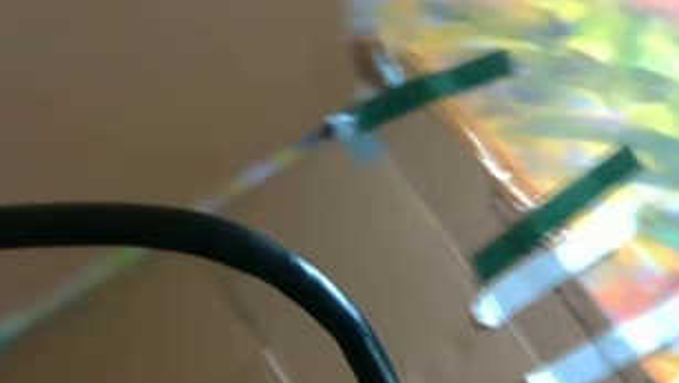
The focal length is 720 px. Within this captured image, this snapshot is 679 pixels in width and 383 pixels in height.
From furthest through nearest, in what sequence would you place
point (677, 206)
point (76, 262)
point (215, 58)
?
1. point (677, 206)
2. point (76, 262)
3. point (215, 58)

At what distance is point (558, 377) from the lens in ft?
3.20

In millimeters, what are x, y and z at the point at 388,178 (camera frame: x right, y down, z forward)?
(75, -19, 1077)

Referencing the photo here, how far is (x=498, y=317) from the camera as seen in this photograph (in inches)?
39.59

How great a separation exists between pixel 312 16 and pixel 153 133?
21.7cm

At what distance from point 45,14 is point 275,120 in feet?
1.37

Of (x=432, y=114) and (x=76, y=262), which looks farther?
(x=432, y=114)

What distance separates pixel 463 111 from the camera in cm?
110.3

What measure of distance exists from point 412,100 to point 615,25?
0.36 metres

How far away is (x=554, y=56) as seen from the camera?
1.13 metres

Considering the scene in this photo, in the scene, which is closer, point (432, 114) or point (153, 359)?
point (153, 359)

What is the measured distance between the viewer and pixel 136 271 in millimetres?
1056

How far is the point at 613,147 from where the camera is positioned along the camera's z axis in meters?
1.08

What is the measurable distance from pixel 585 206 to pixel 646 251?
11.2 centimetres

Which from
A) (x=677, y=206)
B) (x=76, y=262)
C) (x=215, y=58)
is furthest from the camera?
(x=677, y=206)

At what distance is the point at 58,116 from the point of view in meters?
0.69

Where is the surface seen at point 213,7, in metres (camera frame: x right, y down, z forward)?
(-0.115, -0.170, 0.690)

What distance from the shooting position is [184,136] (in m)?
0.86

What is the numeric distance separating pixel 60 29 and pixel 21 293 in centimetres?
47.2

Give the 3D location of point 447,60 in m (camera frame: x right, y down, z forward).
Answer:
(0.172, -0.204, 1.130)

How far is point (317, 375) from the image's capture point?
99.9 centimetres

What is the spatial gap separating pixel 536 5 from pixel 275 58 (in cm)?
53.0
